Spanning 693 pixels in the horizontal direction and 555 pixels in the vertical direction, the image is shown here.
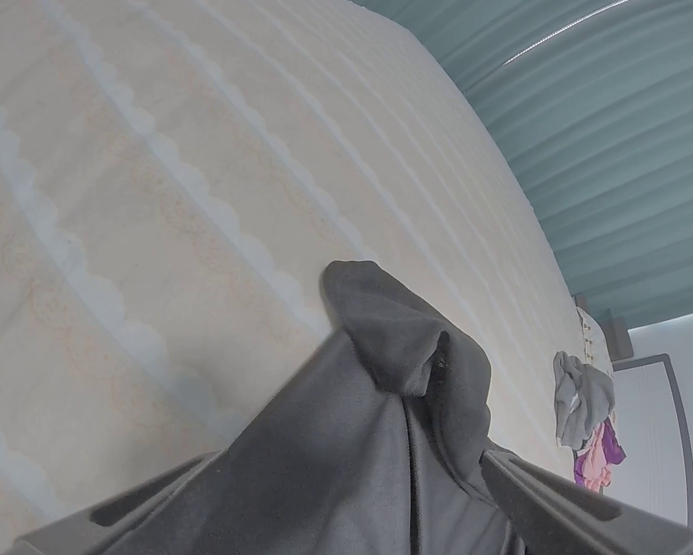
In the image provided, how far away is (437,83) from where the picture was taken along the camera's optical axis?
2.301ft

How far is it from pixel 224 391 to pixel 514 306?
0.436 m

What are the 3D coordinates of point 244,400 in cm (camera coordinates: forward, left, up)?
(11.6, 4.9, -5.7)

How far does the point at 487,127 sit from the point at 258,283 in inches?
60.36

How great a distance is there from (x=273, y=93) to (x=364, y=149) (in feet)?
0.324

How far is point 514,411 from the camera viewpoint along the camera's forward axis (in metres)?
0.288

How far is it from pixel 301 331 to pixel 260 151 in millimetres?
127

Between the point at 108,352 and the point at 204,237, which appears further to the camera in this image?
the point at 204,237

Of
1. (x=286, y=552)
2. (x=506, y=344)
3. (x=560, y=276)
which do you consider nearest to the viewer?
(x=286, y=552)

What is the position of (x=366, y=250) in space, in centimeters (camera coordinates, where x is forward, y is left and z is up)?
(21.0, -1.5, 2.1)

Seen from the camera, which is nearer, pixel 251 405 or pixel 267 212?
pixel 251 405

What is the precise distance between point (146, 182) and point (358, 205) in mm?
151

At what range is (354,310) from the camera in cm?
17.0

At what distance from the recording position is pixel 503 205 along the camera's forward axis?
59.6 centimetres

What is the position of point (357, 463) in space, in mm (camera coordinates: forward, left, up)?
(134, -6, -106)

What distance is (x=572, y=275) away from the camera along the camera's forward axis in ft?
4.372

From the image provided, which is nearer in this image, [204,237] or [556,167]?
[204,237]

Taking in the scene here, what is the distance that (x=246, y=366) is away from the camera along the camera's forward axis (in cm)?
12.4

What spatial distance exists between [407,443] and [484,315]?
205mm

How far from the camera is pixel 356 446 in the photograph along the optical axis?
0.451ft

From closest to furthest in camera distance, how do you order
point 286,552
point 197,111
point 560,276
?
point 286,552 → point 197,111 → point 560,276

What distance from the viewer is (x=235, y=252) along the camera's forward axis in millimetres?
144

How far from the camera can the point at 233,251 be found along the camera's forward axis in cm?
14.4
